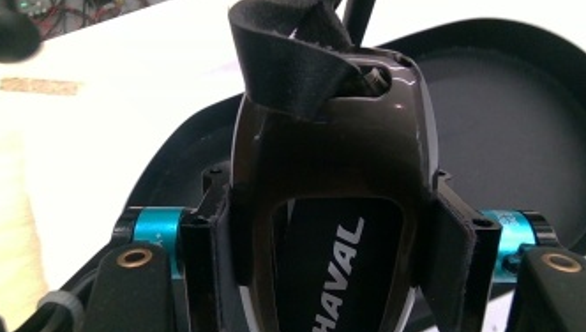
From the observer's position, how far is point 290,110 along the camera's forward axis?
76 millimetres

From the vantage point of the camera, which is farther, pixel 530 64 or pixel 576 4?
pixel 576 4

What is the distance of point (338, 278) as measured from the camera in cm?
8.5

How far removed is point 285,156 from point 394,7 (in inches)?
9.82

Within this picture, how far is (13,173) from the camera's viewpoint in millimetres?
260

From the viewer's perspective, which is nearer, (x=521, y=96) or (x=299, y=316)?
(x=299, y=316)

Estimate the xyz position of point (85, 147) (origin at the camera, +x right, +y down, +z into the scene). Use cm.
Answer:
(-14.2, -1.3, 25.8)

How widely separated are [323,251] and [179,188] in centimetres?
17.4

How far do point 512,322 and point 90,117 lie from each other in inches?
10.87

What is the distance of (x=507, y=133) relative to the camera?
25.0 centimetres

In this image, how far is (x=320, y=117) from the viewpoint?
77 millimetres

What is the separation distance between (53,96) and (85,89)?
2.4cm

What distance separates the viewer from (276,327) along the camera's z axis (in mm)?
88

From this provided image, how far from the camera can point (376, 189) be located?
0.254 feet

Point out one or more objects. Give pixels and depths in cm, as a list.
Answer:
- glossy dark key fob (336, 226): 8.2 cm
- tray (532, 120): 25.2 cm

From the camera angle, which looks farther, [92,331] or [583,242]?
[583,242]

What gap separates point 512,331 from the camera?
0.232 feet

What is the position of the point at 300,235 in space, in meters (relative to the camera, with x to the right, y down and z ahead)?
(0.002, 0.015, 0.083)
